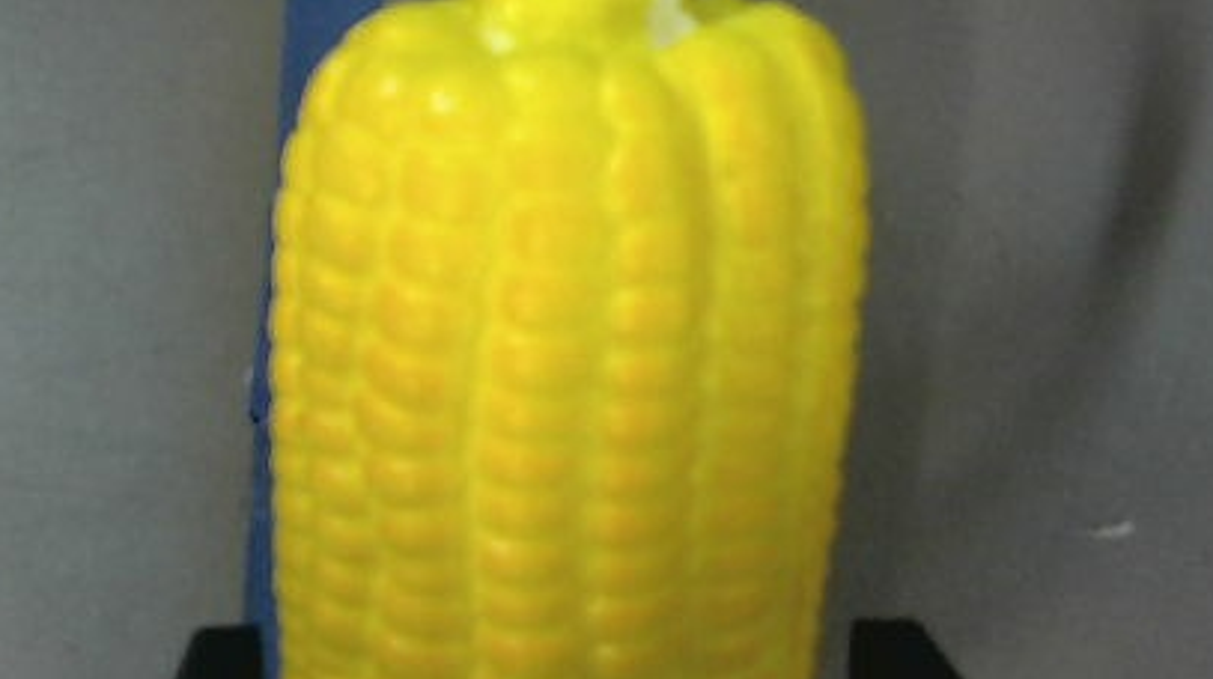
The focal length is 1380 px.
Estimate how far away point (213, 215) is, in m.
0.146
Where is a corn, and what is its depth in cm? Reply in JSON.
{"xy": [573, 224], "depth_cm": 9.7}
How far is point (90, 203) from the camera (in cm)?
14.6
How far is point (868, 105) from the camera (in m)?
0.142
